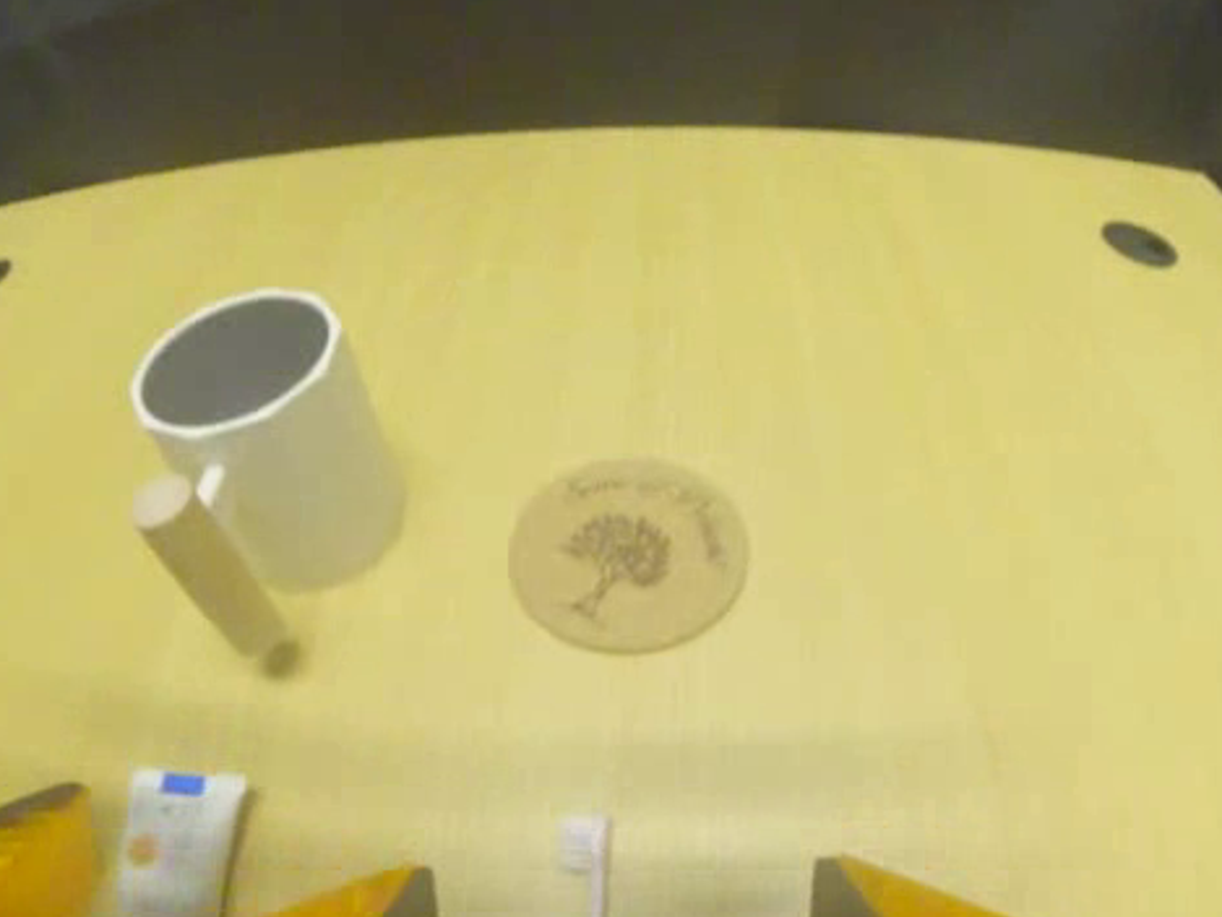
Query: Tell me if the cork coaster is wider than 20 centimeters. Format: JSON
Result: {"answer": false}
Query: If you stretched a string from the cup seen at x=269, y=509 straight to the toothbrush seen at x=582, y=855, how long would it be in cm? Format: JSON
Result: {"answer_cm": 17.2}
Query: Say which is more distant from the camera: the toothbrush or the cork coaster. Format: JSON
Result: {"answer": "cork coaster"}
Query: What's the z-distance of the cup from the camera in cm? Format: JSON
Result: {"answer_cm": 27.8}
